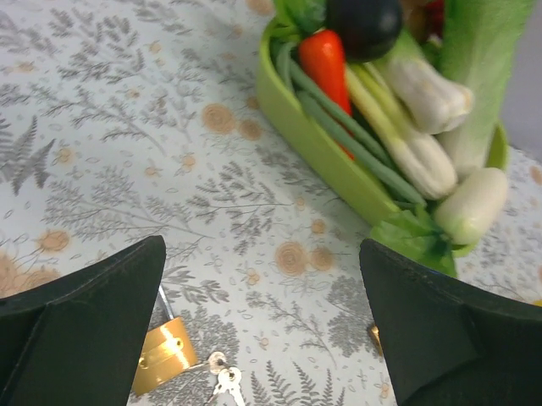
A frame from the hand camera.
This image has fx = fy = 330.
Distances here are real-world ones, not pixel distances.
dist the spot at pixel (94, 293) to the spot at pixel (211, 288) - 0.251 m
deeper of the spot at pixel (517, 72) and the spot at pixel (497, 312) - The spot at pixel (517, 72)
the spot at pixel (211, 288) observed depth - 0.333 m
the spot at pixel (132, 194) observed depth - 0.326 m
